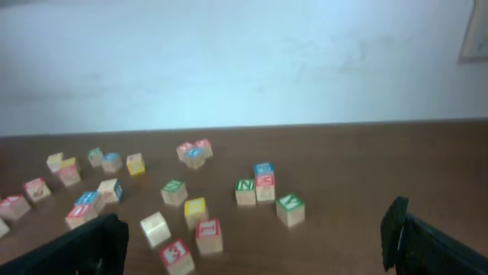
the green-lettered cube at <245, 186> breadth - 3.0 cm
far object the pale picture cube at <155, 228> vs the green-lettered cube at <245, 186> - The green-lettered cube
